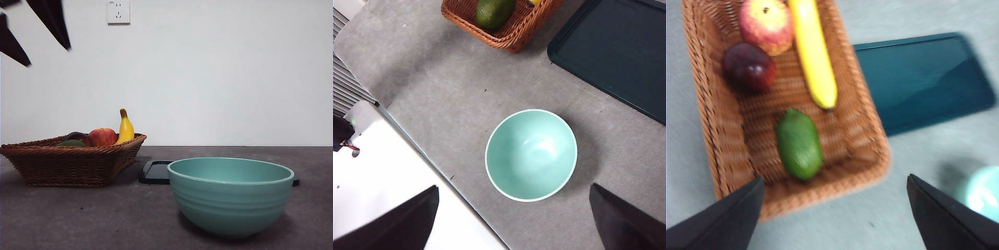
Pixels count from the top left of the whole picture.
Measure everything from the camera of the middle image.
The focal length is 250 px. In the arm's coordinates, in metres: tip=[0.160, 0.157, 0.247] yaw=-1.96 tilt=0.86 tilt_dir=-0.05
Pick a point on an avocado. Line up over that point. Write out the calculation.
Avocado: at (493, 10)
Spot straight below the gripper: (577, 226)
Gap right in the image: about -0.097 m
Gap up in the image: about 0.333 m
Image right, in the arm's axes = (cos(yaw), sin(yaw)) = (cos(-1.96), sin(-1.96)) = (-0.379, -0.925)
Image up, in the arm's axes = (-sin(yaw), cos(yaw)) = (0.925, -0.379)
Move = gap right * image right + gap up * image up = -0.097 * (-0.379, -0.925) + 0.333 * (0.925, -0.379) = (0.345, -0.036) m
Goal = tip + move = (0.160, 0.157) + (0.345, -0.036) = (0.505, 0.121) m
Length of the move = sqrt(0.345^2 + (-0.036)^2) = 0.347 m
Lined up to begin with (within 0.02 m)? 0.347 >= 0.02, so no
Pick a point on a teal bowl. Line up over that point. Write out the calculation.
Teal bowl: at (531, 154)
Spot straight below the gripper: (577, 226)
Gap right in the image: about -0.055 m
Gap up in the image: about 0.098 m
Image right, in the arm's axes = (cos(yaw), sin(yaw)) = (cos(-1.96), sin(-1.96)) = (-0.379, -0.925)
Image up, in the arm's axes = (-sin(yaw), cos(yaw)) = (0.925, -0.379)
Move = gap right * image right + gap up * image up = -0.055 * (-0.379, -0.925) + 0.098 * (0.925, -0.379) = (0.111, 0.014) m
Goal = tip + move = (0.160, 0.157) + (0.111, 0.014) = (0.271, 0.171) m
Length of the move = sqrt(0.111^2 + 0.014^2) = 0.112 m
Lined up to begin with (within 0.02 m)? 0.112 >= 0.02, so no
